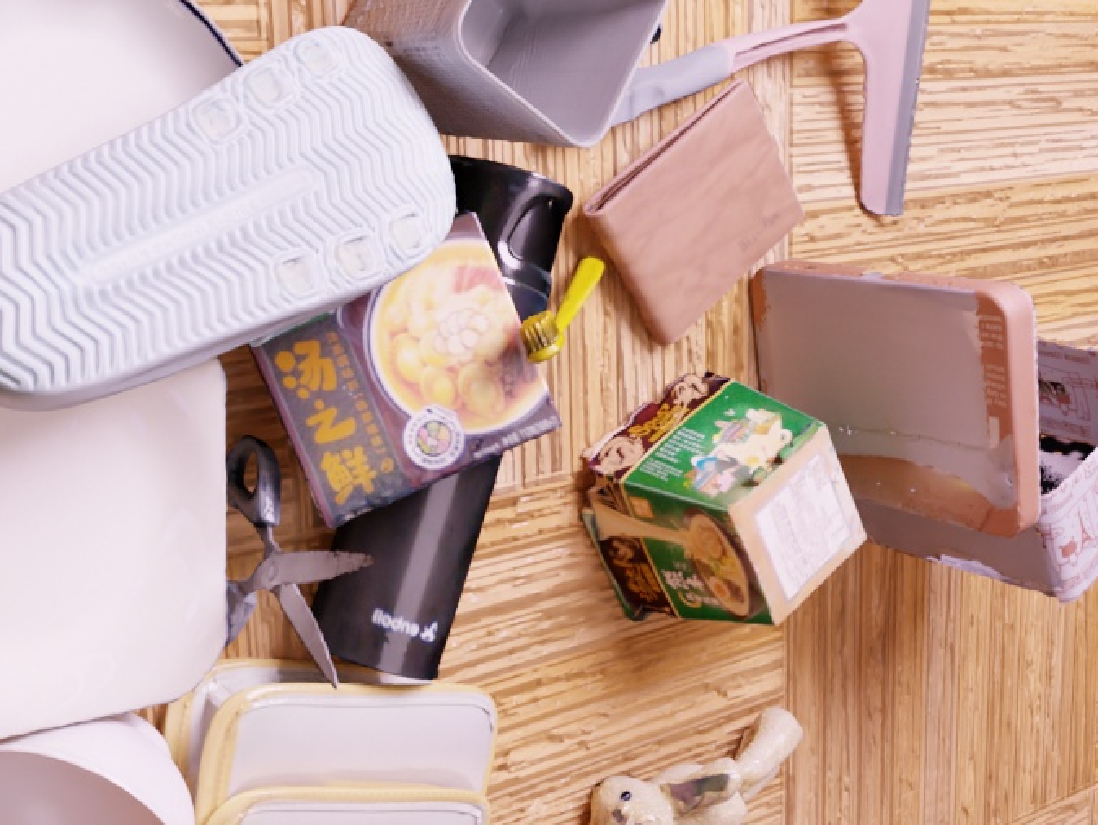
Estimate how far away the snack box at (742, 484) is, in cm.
80.6
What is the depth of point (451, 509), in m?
0.68
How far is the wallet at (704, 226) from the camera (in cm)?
79.9
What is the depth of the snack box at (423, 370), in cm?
66.0
